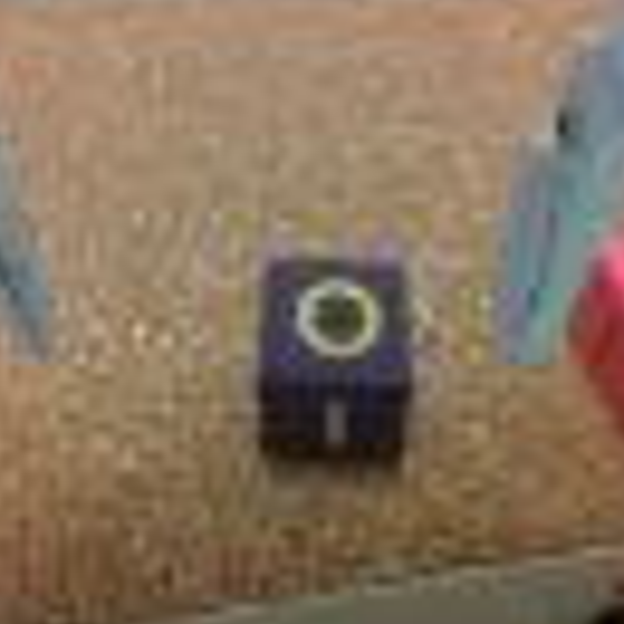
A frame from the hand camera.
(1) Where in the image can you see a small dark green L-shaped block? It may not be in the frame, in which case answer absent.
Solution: absent
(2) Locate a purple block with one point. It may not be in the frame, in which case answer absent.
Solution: <340, 350>
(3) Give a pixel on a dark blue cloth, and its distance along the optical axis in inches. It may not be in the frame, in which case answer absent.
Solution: absent
